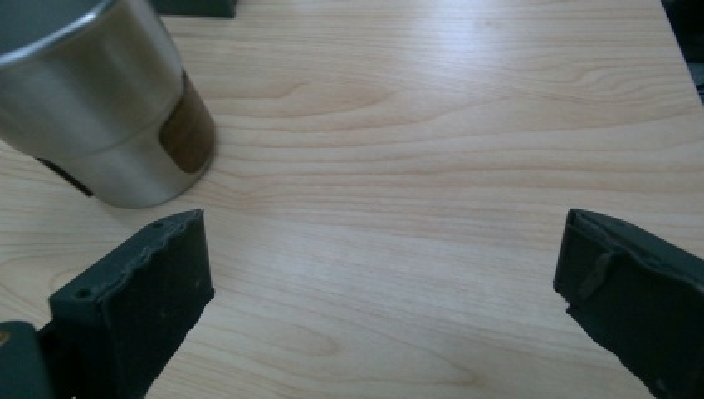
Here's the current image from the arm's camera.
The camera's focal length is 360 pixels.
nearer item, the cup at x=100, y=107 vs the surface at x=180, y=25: the cup at x=100, y=107
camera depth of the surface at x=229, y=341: 13.4 cm
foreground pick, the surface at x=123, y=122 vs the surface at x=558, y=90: the surface at x=123, y=122
